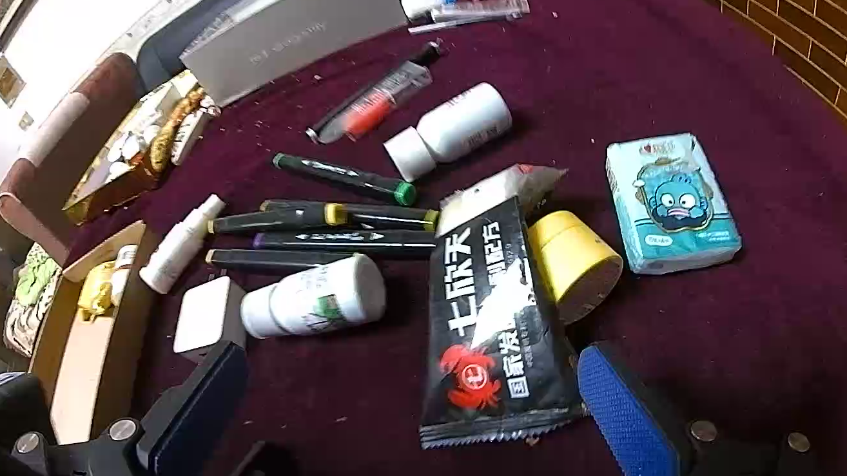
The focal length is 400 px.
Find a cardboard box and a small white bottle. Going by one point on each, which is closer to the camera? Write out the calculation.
Cardboard box: pixel (84, 364), depth: about 28.4 cm
Small white bottle: pixel (474, 117), depth: about 23.4 cm
Compare the depths: 23.4 < 28.4
Answer: small white bottle
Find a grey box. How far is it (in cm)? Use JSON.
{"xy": [338, 0], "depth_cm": 38.8}
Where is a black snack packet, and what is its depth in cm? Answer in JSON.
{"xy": [499, 361], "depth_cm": 13.9}
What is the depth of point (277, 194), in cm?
31.0
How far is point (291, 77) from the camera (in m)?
0.45
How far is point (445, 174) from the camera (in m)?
0.25
